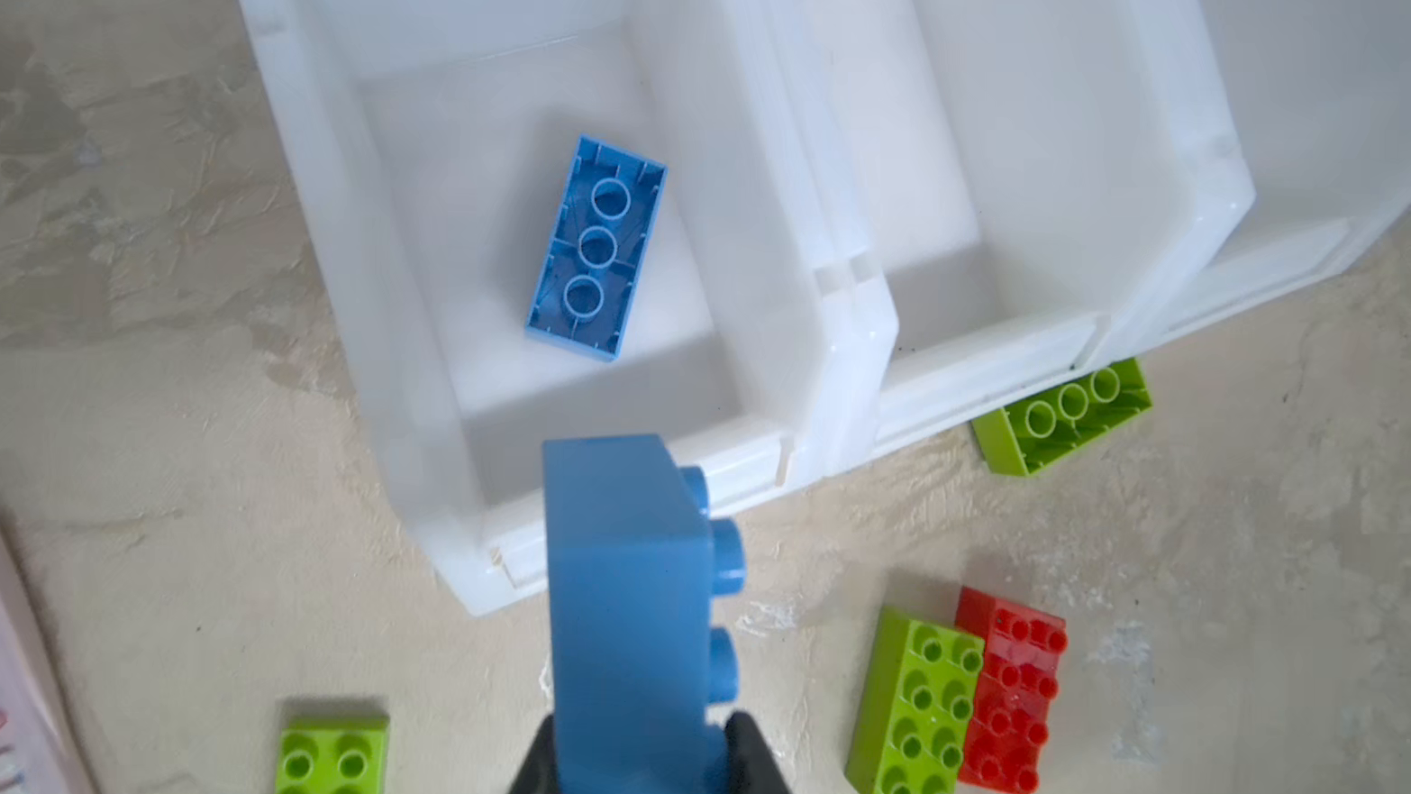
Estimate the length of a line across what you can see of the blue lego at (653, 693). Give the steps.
Real size ≈ 2.3 cm
Edges: (555, 697), (736, 690)
Size in the image = √((736 − 555)² + (697 − 690)²) = 181 px
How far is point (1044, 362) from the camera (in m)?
0.212
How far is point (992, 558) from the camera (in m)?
0.248
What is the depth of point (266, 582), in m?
0.202
